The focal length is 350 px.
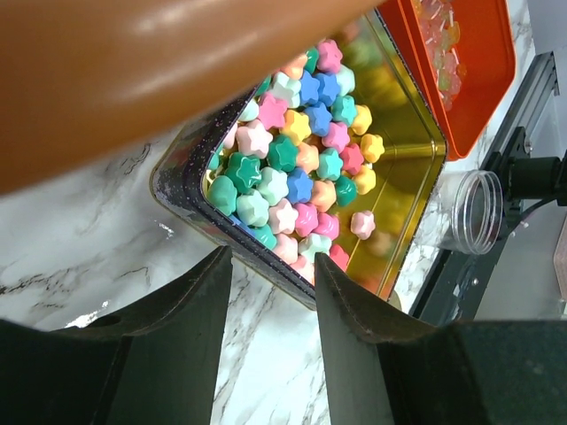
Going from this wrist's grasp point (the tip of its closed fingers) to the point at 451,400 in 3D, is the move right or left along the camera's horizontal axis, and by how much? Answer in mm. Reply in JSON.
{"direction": "right", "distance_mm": 22}

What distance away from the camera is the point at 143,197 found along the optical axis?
0.604 feet

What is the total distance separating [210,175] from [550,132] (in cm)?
76.6

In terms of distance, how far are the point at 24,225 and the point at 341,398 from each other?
0.502 feet

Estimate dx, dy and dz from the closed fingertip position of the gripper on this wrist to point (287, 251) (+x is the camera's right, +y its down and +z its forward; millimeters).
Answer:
(7, 4, 81)

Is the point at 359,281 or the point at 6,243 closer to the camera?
the point at 6,243

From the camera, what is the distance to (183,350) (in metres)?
0.08

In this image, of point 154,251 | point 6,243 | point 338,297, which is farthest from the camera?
point 154,251

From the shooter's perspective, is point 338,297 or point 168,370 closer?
point 168,370

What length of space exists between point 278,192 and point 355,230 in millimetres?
88

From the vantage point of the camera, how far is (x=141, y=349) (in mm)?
57

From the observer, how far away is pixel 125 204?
0.18 metres

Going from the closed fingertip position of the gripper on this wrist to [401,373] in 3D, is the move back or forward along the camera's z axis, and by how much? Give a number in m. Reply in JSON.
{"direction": "back", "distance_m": 0.103}

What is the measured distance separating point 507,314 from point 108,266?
636mm

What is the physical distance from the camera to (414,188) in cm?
28.8

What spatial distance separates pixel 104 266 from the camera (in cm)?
17.4

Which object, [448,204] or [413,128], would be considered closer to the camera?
[413,128]

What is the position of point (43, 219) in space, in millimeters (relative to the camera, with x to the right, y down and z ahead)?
(-110, 1, 156)

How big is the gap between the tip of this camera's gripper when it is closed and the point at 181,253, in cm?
7.4

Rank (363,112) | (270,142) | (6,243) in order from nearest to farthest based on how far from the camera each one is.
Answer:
(6,243) → (270,142) → (363,112)

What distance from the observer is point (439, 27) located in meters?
0.36

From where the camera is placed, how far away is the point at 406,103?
270 millimetres

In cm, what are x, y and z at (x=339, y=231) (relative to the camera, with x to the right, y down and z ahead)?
(4.3, 1.2, 27.9)

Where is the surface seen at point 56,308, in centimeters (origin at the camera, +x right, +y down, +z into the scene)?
(-10.7, 4.3, 16.1)

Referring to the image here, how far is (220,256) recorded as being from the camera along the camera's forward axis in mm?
136

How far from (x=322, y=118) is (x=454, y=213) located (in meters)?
0.17

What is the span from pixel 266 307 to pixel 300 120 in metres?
0.13
